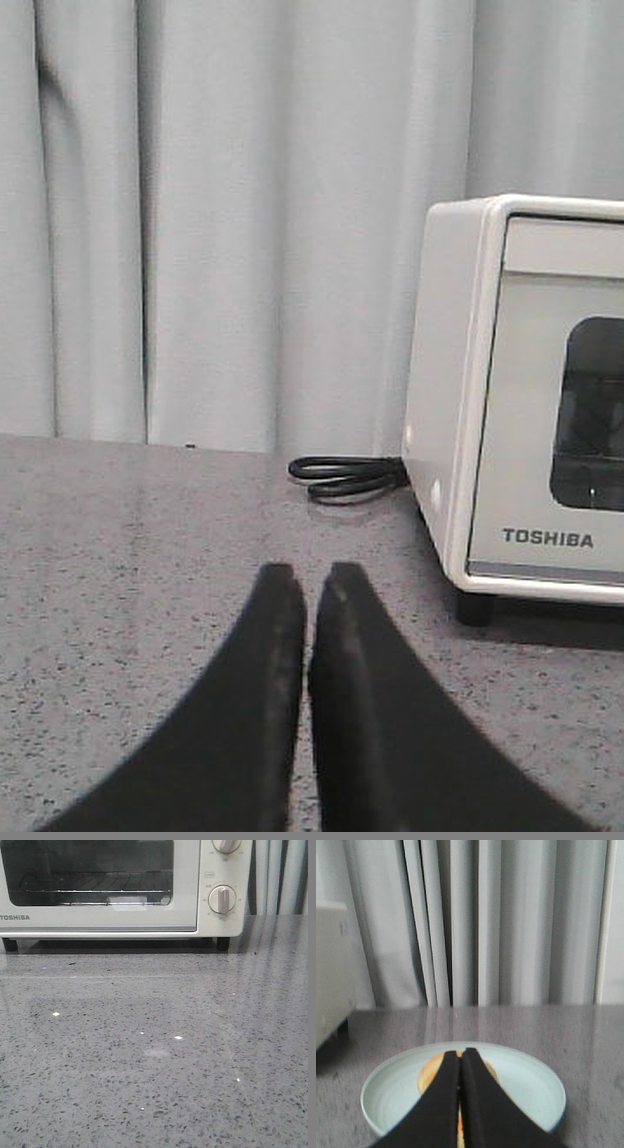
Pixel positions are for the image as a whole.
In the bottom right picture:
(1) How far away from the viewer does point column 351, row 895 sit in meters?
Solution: 0.637 m
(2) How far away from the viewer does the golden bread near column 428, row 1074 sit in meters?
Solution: 0.319 m
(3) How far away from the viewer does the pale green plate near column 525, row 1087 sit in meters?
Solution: 0.350 m
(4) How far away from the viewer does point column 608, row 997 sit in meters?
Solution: 0.709 m
